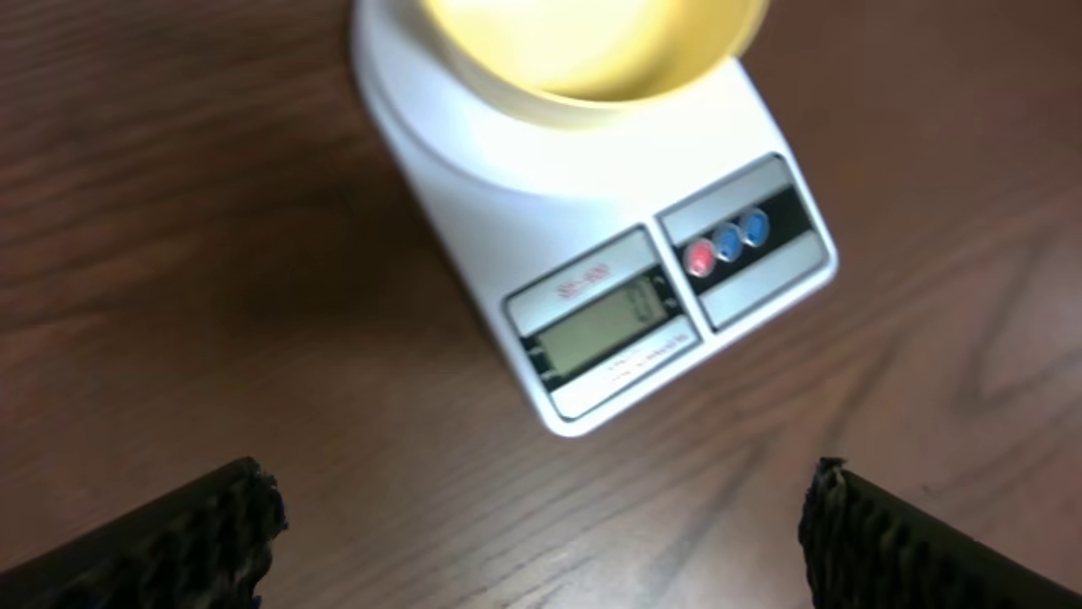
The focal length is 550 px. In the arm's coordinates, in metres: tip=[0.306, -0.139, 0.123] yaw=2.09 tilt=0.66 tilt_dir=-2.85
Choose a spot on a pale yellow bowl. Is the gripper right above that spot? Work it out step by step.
Pale yellow bowl: pixel (565, 60)
Going straight down, the gripper lands at: (486, 445)
Offset right in the picture: about 0.023 m
Offset up in the picture: about 0.145 m
Picture right, in the arm's axes = (cos(yaw), sin(yaw)) = (cos(2.09), sin(2.09)) = (-0.496, 0.868)
Picture up, in the arm's axes = (-sin(yaw), cos(yaw)) = (-0.868, -0.496)
Move = offset right * picture right + offset up * picture up = 0.023 * (-0.496, 0.868) + 0.145 * (-0.868, -0.496) = (-0.137, -0.052) m
Goal = tip + move = (0.306, -0.139) + (-0.137, -0.052) = (0.169, -0.191) m
Length of the move = sqrt((-0.137)^2 + (-0.052)^2) = 0.147 m
Lined up (within 0.02 m)? 0.147 >= 0.02, so no
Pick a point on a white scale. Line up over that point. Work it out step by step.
White scale: pixel (633, 229)
Going straight down, the gripper lands at: (486, 445)
Offset right in the picture: about 0.055 m
Offset up in the picture: about 0.086 m
Picture right, in the arm's axes = (cos(yaw), sin(yaw)) = (cos(2.09), sin(2.09)) = (-0.496, 0.868)
Picture up, in the arm's axes = (-sin(yaw), cos(yaw)) = (-0.868, -0.496)
Move = offset right * picture right + offset up * picture up = 0.055 * (-0.496, 0.868) + 0.086 * (-0.868, -0.496) = (-0.102, 0.005) m
Goal = tip + move = (0.306, -0.139) + (-0.102, 0.005) = (0.204, -0.134) m
Length of the move = sqrt((-0.102)^2 + 0.005^2) = 0.102 m
Lined up already (within 0.02 m)? 0.102 >= 0.02, so no
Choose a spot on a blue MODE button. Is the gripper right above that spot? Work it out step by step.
Blue MODE button: pixel (756, 220)
Going straight down, the gripper lands at: (486, 445)
Offset right in the picture: about 0.111 m
Offset up in the picture: about 0.094 m
Picture right, in the arm's axes = (cos(yaw), sin(yaw)) = (cos(2.09), sin(2.09)) = (-0.496, 0.868)
Picture up, in the arm's axes = (-sin(yaw), cos(yaw)) = (-0.868, -0.496)
Move = offset right * picture right + offset up * picture up = 0.111 * (-0.496, 0.868) + 0.094 * (-0.868, -0.496) = (-0.137, 0.050) m
Goal = tip + move = (0.306, -0.139) + (-0.137, 0.050) = (0.169, -0.089) m
Length of the move = sqrt((-0.137)^2 + 0.050^2) = 0.146 m
Lined up (within 0.02 m)? 0.146 >= 0.02, so no
